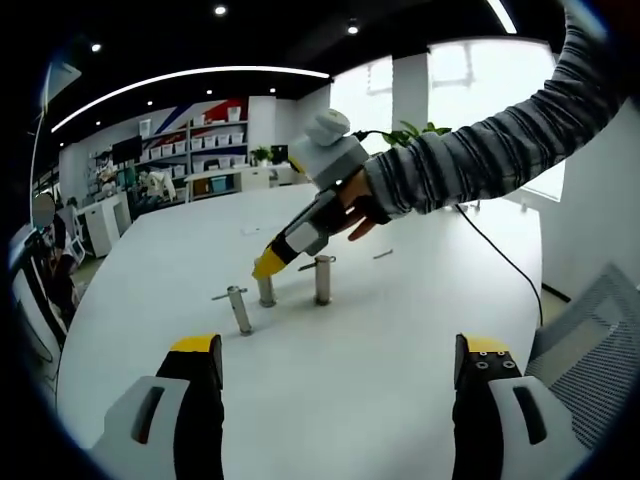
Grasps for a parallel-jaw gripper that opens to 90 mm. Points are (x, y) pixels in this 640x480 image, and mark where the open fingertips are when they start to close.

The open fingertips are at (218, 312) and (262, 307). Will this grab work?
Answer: Yes

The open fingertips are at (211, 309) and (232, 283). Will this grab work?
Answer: No

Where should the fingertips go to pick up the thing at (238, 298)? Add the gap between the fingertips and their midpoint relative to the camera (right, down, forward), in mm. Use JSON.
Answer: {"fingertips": [[225, 315], [255, 307]], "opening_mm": 36, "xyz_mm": [-99, 72, 205]}

